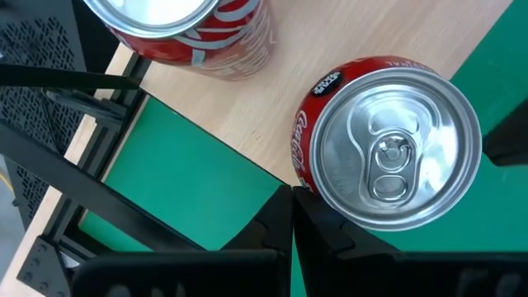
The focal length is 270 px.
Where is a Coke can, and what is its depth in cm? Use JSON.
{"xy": [388, 140], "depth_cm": 8.8}
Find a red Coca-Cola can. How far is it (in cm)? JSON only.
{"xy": [208, 36], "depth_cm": 8.8}
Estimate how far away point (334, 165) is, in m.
0.090
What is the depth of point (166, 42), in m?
0.086
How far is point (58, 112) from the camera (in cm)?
53.5
